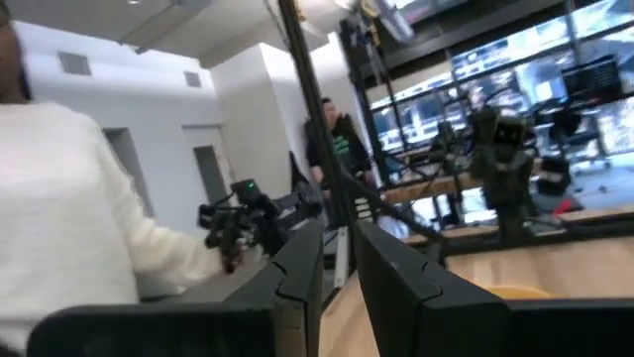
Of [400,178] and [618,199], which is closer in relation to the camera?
[400,178]

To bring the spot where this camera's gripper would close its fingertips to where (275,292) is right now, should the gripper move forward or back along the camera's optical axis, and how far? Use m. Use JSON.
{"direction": "back", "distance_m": 0.048}

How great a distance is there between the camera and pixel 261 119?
4.612 meters

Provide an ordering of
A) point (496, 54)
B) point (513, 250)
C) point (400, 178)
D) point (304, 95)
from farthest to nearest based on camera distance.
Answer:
1. point (496, 54)
2. point (400, 178)
3. point (304, 95)
4. point (513, 250)

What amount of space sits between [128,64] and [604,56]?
5471 mm

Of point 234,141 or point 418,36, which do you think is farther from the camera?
point 234,141

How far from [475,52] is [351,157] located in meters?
3.031

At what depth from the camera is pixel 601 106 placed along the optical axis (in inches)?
140.34

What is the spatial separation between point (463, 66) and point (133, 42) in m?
4.103

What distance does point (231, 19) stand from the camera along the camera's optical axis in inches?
156.58

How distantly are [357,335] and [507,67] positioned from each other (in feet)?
14.533

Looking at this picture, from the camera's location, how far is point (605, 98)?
138.77 inches

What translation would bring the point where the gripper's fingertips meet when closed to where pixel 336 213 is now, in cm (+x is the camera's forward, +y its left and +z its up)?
(71.7, -4.3, -7.3)

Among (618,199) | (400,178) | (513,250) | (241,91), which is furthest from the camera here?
(241,91)

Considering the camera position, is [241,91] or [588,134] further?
[241,91]

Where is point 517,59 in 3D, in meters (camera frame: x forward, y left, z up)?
(3.908, -2.471, 1.446)

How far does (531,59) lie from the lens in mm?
3844

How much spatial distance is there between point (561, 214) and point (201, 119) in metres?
4.581

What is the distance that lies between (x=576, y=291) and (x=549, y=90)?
13.916ft

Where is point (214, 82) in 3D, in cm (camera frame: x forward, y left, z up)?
(492.0, 153.4, 144.5)

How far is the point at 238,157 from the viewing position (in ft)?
15.828

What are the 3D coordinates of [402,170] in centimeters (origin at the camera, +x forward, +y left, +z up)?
(208.9, -56.5, 4.9)

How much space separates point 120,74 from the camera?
3765mm

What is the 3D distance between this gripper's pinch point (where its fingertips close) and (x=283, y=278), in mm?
46

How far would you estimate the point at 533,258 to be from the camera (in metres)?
0.603

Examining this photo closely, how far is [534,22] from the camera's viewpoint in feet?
12.494

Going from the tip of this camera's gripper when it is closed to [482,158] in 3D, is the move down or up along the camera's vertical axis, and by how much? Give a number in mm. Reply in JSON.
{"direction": "up", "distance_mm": 50}
